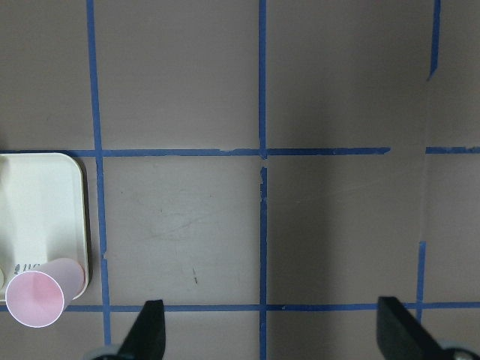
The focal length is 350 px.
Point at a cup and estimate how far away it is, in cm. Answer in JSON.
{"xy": [39, 294], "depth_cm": 47.7}
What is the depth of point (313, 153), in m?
0.509
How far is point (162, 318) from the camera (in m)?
0.142
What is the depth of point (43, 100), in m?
0.501
